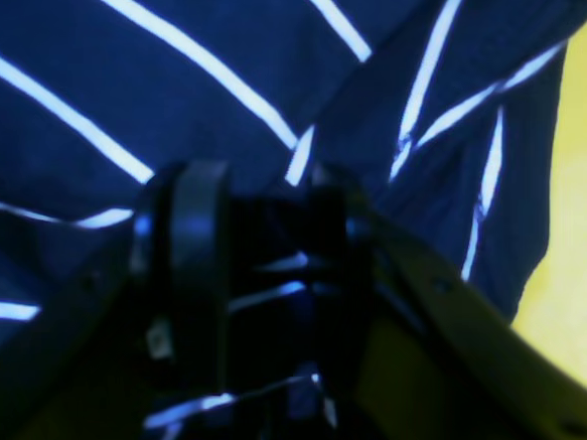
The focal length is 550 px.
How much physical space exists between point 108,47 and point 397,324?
0.099 meters

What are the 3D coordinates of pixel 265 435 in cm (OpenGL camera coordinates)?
(-0.7, -5.5, -13.9)

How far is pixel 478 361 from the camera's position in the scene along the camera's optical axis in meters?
0.067

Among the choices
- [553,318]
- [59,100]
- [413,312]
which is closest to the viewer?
[413,312]

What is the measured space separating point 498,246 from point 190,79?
9.2 centimetres

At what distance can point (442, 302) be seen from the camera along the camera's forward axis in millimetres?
79

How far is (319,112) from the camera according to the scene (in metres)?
0.141

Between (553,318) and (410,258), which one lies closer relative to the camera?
(410,258)

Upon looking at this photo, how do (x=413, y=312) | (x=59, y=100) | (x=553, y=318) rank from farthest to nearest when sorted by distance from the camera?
(x=553, y=318), (x=59, y=100), (x=413, y=312)

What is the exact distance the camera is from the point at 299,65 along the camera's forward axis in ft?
0.462

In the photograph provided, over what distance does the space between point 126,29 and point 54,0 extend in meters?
0.018

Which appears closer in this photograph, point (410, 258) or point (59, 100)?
point (410, 258)

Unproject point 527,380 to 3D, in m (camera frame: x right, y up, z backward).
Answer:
(0.027, -0.018, -0.065)

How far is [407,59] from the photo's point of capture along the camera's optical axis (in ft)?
0.460

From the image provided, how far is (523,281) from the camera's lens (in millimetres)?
169

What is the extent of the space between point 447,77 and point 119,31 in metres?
0.082

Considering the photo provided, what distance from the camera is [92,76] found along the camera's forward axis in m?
0.134

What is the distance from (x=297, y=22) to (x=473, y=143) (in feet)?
0.180

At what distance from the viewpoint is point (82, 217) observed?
0.134 metres

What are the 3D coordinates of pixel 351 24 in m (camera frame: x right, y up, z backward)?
(0.015, 0.050, -0.142)

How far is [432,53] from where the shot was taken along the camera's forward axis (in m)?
0.139

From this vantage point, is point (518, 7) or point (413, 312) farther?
point (518, 7)
